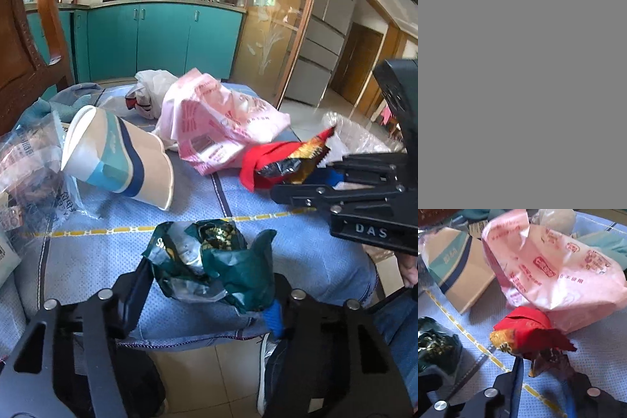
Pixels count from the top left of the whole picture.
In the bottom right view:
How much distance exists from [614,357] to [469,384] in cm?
13.3

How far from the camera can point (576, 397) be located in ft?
0.234

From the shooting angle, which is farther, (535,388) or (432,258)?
(432,258)

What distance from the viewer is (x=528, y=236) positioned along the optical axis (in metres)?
0.107

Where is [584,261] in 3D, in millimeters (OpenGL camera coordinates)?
(43, 37, -110)

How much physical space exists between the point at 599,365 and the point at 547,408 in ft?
0.187

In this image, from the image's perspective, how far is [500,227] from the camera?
0.106 meters

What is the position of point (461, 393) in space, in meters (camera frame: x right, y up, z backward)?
(-0.058, -0.071, -0.137)

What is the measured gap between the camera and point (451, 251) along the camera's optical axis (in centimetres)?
16.1

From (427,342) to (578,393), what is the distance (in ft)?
0.370

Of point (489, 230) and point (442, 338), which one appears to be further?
point (442, 338)

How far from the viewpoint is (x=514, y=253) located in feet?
0.353

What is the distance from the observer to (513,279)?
0.105 meters

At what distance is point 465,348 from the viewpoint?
165 mm

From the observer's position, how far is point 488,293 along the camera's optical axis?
20.3 centimetres

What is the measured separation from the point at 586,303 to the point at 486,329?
4.33 inches

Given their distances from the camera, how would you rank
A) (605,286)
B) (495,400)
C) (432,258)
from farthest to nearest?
(432,258)
(605,286)
(495,400)
